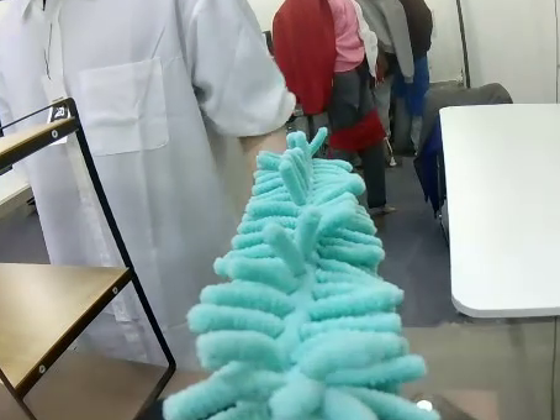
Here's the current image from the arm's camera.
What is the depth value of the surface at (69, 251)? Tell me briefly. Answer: Looking through the camera, the surface at (69, 251) is about 736mm away.
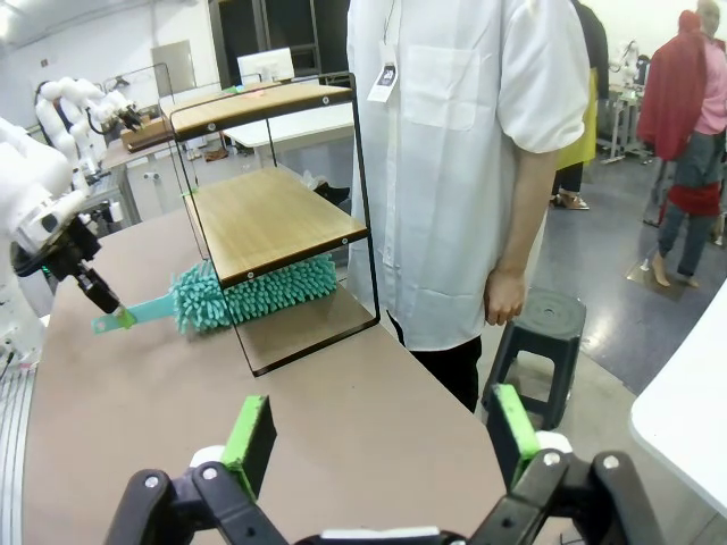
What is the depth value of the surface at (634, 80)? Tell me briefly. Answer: Looking through the camera, the surface at (634, 80) is about 3437mm away.
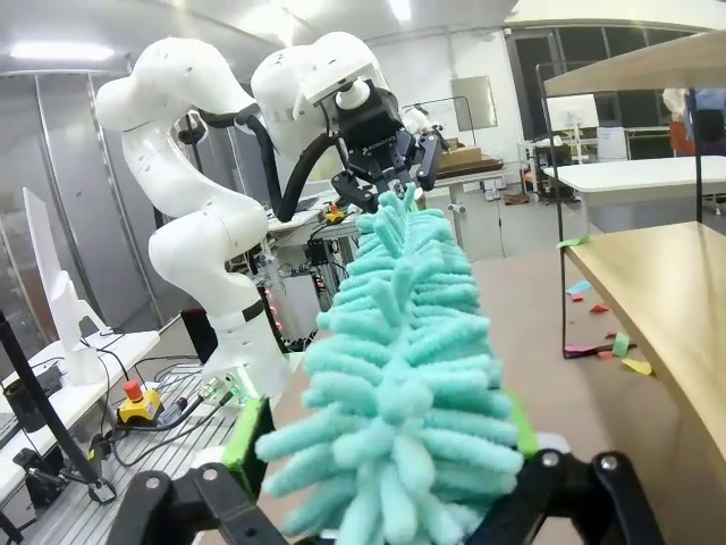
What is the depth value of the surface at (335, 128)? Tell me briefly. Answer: Looking through the camera, the surface at (335, 128) is about 489mm away.
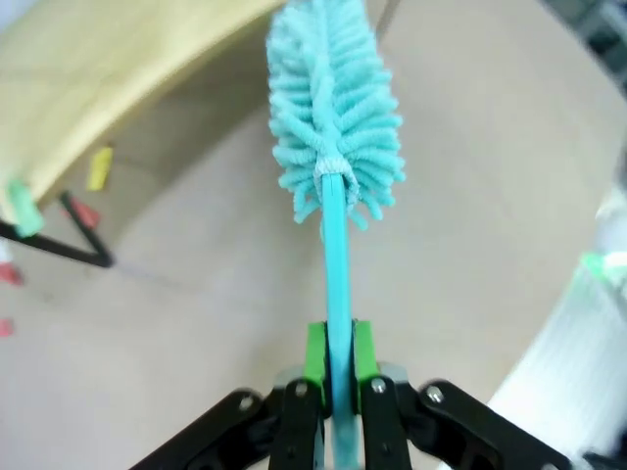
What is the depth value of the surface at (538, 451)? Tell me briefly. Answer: Looking through the camera, the surface at (538, 451) is about 67mm away.
